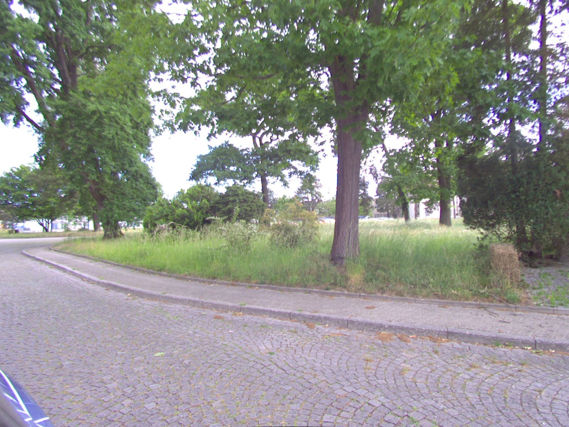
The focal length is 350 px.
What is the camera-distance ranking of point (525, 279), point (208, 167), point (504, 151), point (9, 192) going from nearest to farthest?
point (525, 279) → point (504, 151) → point (208, 167) → point (9, 192)

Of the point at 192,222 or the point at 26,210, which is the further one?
the point at 26,210

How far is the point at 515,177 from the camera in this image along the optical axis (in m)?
8.99

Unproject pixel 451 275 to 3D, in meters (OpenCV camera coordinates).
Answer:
(3.33, 1.20, 7.00)

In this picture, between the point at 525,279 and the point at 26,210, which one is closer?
the point at 525,279

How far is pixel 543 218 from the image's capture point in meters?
8.62

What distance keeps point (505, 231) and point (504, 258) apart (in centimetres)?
368

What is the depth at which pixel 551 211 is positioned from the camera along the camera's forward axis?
8.56 meters

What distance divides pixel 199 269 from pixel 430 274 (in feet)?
18.9

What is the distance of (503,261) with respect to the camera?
660cm

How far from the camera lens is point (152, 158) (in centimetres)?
5750

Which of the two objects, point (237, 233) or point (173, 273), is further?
point (237, 233)

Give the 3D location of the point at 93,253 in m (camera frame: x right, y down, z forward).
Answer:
(-8.35, 1.69, 15.76)

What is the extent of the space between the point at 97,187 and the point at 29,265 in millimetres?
11876

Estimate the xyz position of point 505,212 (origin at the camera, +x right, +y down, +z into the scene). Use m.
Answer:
(5.81, -0.01, 9.15)

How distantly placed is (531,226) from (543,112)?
2846 mm

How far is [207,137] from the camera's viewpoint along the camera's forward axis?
6.84m

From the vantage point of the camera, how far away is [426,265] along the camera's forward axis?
8.18 metres

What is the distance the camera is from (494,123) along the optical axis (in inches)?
368

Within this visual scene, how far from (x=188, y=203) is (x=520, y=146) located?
1660 cm

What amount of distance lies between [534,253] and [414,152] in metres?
4.62

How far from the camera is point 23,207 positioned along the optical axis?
54930 millimetres

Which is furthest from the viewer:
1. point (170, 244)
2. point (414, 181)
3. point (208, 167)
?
point (414, 181)
